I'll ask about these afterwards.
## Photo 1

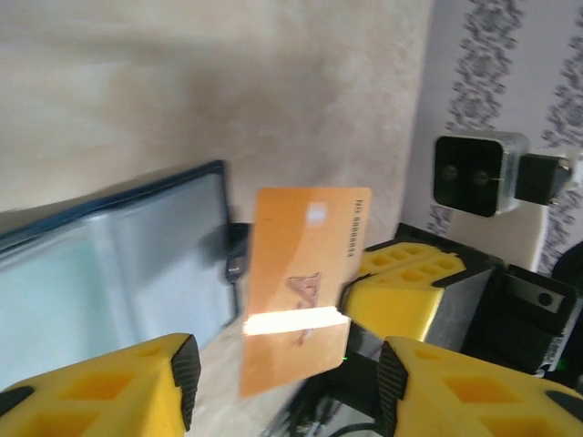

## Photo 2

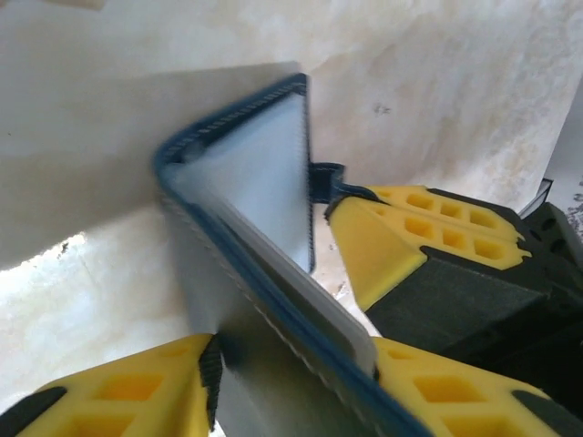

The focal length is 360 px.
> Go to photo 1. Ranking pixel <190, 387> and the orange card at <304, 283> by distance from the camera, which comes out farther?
The orange card at <304, 283>.
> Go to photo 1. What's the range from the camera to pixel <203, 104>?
176mm.
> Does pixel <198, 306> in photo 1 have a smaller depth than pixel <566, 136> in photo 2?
Yes.
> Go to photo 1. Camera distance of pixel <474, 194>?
191mm.
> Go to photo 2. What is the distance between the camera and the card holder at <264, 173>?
136mm.
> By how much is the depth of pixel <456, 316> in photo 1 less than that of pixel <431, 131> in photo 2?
70mm.
